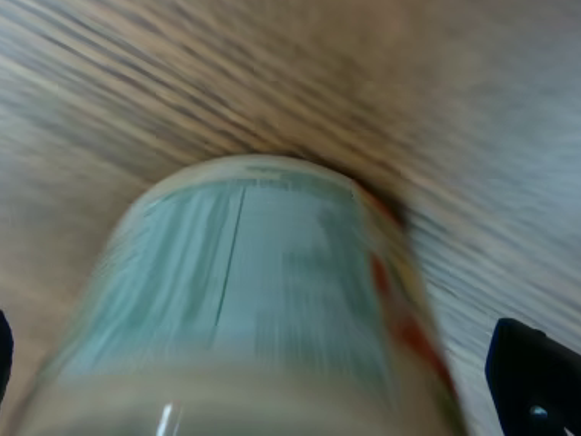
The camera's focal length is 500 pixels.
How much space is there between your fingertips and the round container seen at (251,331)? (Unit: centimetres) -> 3.0 centimetres
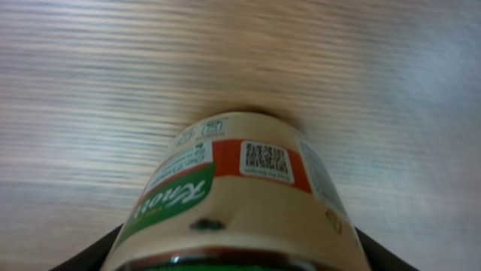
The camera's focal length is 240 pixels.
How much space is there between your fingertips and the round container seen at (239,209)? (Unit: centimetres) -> 4.1 centimetres
